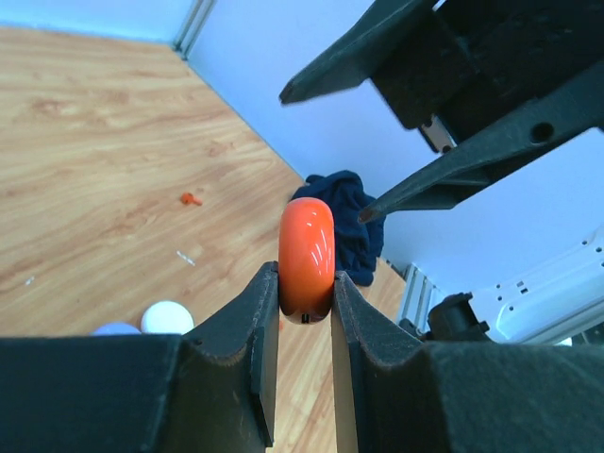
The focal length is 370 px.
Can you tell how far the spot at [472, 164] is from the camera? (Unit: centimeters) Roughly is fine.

around 15 centimeters

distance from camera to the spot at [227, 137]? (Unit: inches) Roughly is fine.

around 27 inches

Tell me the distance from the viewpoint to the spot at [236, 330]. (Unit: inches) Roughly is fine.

around 3 inches

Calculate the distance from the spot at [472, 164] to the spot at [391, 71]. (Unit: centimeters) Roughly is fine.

around 9 centimeters

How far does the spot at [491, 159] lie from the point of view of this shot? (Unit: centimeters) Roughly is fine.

around 15 centimeters

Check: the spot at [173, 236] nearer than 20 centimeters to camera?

no

